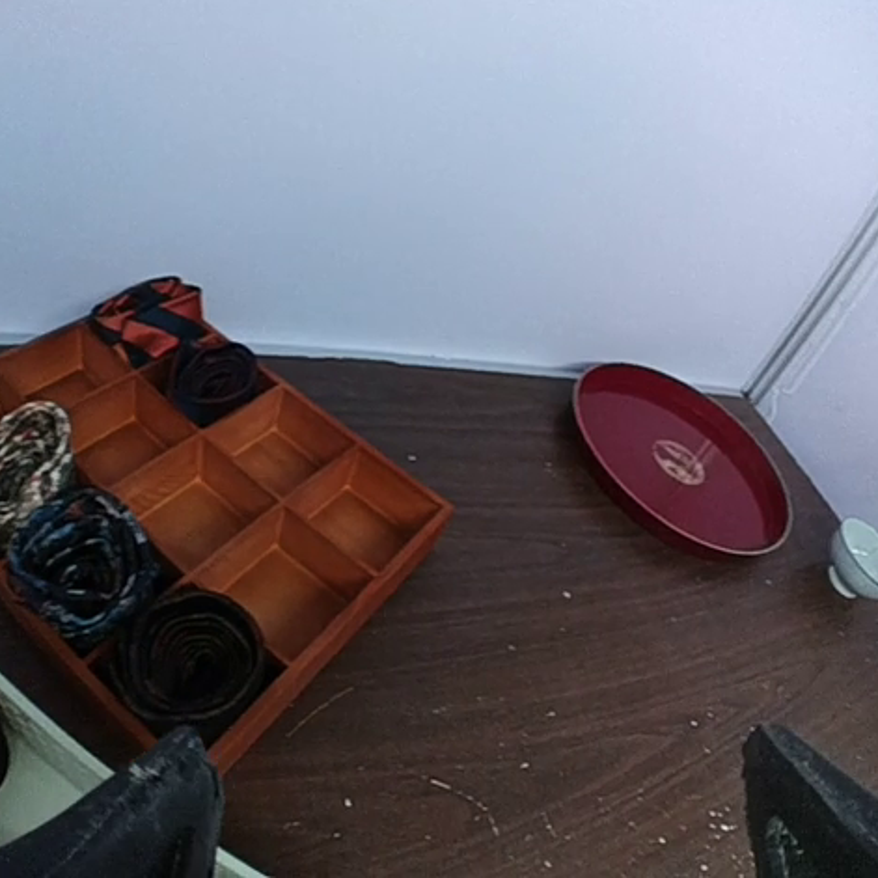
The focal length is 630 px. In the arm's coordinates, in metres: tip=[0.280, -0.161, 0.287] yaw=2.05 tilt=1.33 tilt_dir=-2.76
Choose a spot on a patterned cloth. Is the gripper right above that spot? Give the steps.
Patterned cloth: at (19, 463)
Going straight down, the gripper lands: below the image
Gap right in the image ≈ -0.226 m
Gap up in the image ≈ 0.195 m
Image right, in the arm's axes = (cos(yaw), sin(yaw)) = (cos(2.05), sin(2.05)) = (-0.461, 0.887)
Image up, in the arm's axes = (-sin(yaw), cos(yaw)) = (-0.887, -0.461)
Move = gap right * image right + gap up * image up = -0.226 * (-0.461, 0.887) + 0.195 * (-0.887, -0.461) = (-0.069, -0.290) m
Target = tip + move = (0.280, -0.161) + (-0.069, -0.290) = (0.211, -0.451) m
Distance to move = sqrt((-0.069)^2 + (-0.290)^2) = 0.298 m
Lined up (within 0.02 m)? 0.298 >= 0.02, so no
